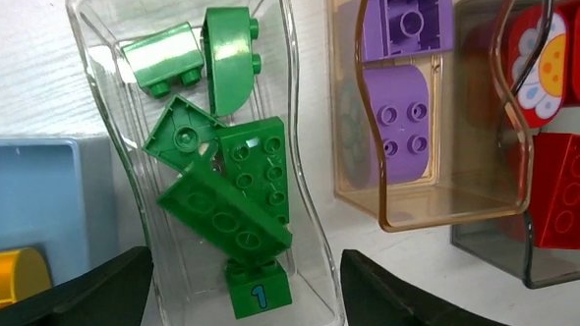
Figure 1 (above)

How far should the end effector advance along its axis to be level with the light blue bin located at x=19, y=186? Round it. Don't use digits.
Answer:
two inches
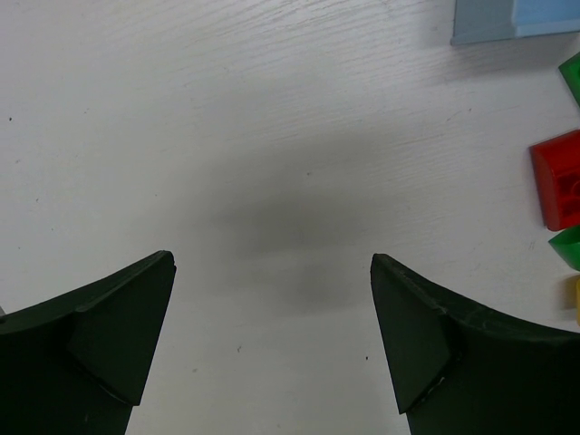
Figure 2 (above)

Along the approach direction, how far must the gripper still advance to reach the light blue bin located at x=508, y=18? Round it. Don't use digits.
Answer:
three inches
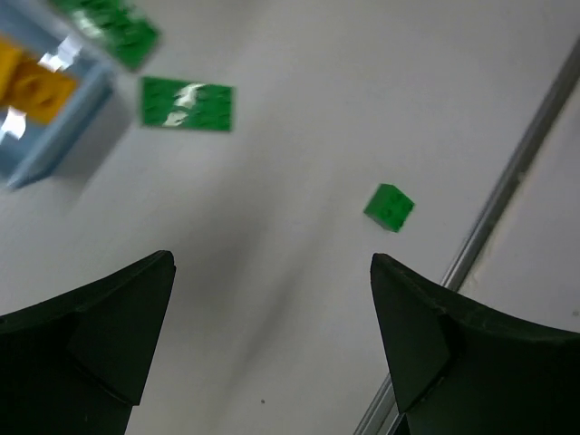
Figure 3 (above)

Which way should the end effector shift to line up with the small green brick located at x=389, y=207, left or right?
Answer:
right
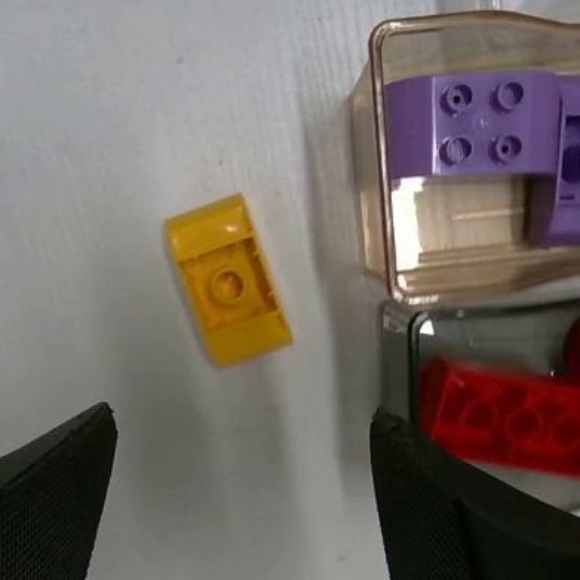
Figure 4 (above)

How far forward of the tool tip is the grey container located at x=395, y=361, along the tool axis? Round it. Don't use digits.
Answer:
three inches
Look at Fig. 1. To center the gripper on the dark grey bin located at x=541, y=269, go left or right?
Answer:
right
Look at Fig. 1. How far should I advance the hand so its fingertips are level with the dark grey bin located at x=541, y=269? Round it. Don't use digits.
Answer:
one inch
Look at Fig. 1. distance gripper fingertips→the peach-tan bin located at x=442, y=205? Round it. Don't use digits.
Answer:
five inches
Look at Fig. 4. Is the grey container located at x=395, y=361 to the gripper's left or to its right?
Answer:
right
